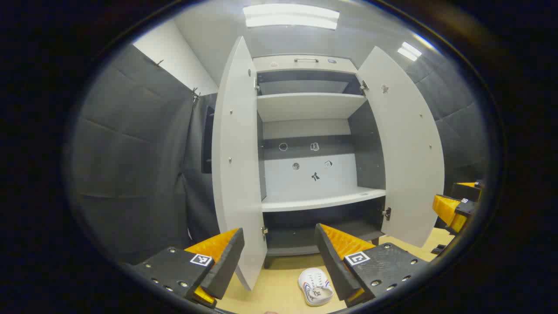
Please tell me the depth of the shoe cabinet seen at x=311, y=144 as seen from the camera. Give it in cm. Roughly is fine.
The shoe cabinet seen at x=311, y=144 sits about 80 cm away.
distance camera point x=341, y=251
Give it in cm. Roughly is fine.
Around 8 cm.
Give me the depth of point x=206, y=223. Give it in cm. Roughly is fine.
95 cm from the camera.
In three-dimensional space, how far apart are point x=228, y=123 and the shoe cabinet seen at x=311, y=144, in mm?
approx 615 mm
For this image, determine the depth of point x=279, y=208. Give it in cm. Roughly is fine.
Looks like 46 cm.
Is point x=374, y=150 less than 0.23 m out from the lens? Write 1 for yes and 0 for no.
0
